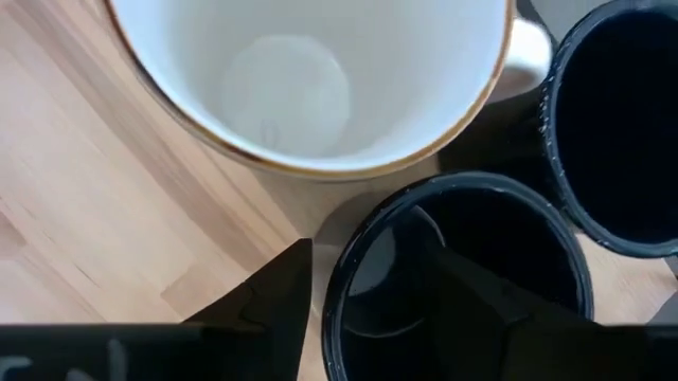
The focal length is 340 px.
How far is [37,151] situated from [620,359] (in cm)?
38.6

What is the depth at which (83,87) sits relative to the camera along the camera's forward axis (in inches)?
11.78

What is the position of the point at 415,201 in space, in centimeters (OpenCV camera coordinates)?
(2.6, 0.3, 11.8)

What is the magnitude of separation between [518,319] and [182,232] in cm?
31.4

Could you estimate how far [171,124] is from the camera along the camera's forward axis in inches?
12.47

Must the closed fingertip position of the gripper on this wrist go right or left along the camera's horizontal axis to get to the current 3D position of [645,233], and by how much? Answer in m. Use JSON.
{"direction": "right", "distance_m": 0.117}

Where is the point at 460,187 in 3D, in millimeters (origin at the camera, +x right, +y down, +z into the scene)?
(43, -2, 122)

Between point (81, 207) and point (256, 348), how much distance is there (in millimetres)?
322

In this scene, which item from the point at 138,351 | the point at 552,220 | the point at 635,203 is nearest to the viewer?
the point at 138,351

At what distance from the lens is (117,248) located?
1.006 feet

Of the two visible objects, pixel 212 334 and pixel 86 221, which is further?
pixel 86 221

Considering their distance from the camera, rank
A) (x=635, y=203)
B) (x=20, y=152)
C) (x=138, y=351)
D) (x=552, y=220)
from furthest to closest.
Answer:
1. (x=20, y=152)
2. (x=635, y=203)
3. (x=552, y=220)
4. (x=138, y=351)

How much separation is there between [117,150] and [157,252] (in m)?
0.098

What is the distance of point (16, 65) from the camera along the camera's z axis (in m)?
0.288

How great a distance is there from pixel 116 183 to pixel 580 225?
0.339 m

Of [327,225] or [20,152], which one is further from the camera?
[20,152]

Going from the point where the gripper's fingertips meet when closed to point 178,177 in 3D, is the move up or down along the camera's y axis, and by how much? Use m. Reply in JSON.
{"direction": "up", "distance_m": 0.032}

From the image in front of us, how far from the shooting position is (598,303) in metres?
0.243

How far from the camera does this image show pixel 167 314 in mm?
317

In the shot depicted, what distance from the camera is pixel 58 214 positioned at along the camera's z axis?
0.296 metres

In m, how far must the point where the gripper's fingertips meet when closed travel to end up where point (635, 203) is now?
0.138

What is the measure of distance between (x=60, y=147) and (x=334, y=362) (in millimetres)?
317

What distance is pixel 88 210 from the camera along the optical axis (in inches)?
11.86

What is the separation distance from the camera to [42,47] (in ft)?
0.957

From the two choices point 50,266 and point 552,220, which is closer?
point 552,220

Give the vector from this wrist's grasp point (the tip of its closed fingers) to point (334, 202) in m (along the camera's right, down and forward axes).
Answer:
(-0.013, -0.013, 0.090)

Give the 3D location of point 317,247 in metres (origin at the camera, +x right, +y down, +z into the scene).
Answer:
(-0.012, 0.031, 0.197)
